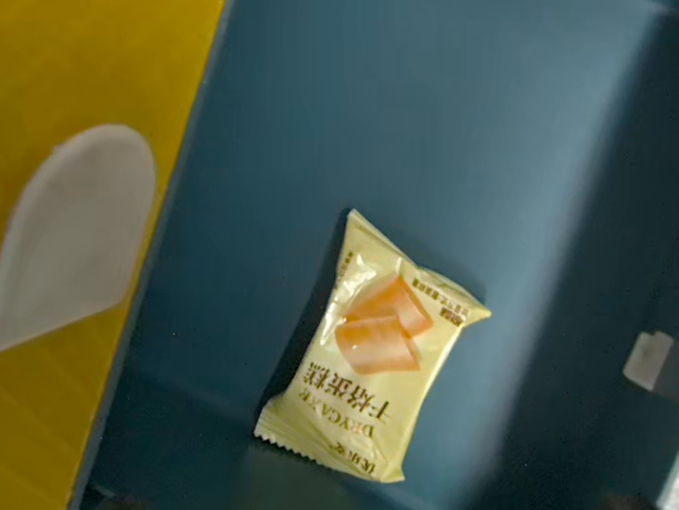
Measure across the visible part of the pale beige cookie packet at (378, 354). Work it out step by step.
Real size ≈ 7.7 cm
Edge pixels: (330, 466), (418, 266)
Apparent size = √((418 - 330)² + (466 - 266)²) = 219 px
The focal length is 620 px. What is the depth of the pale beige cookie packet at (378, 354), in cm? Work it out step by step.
Distance = focal length · real size / apparent size = 620 · 7.7 / 219 = 21.8 cm
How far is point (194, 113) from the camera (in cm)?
14.4
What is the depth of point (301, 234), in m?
0.235
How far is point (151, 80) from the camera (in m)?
0.126
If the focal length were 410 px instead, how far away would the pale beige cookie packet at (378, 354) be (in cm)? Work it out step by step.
Distance = focal length · real size / apparent size = 410 · 7.7 / 219 = 14.4 cm
